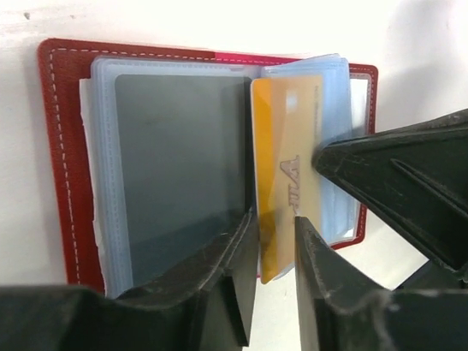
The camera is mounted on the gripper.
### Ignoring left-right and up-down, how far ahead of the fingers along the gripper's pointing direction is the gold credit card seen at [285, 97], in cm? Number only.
4.6

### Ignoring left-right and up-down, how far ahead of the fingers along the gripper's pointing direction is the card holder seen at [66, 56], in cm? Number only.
1.7

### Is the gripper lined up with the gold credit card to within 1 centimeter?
no

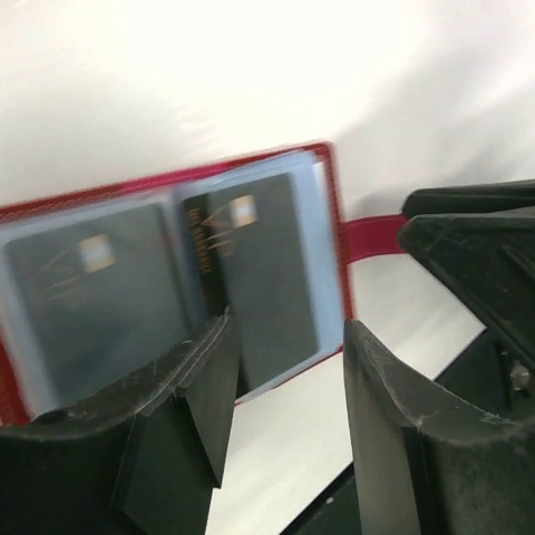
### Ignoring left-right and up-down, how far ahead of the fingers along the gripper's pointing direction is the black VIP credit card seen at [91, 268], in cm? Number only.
2.0

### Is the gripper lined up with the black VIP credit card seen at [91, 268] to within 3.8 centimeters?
no

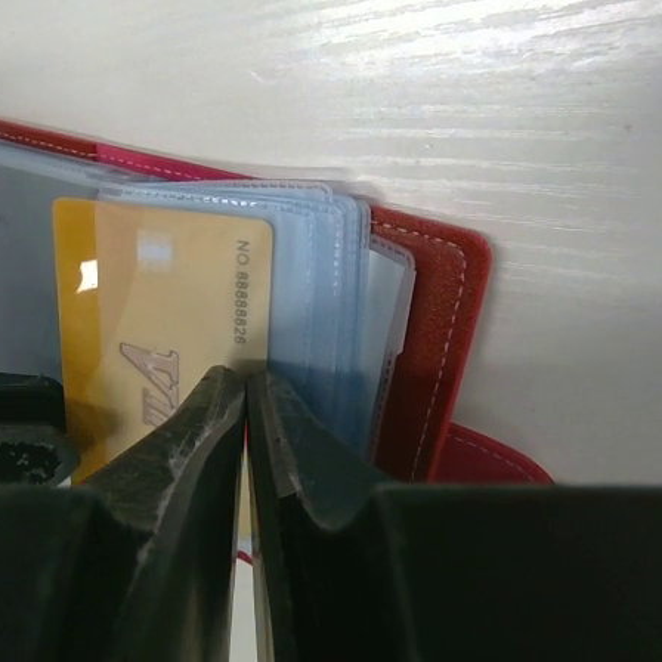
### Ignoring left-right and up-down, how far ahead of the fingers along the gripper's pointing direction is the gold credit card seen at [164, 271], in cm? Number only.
2.3

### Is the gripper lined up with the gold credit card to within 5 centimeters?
yes

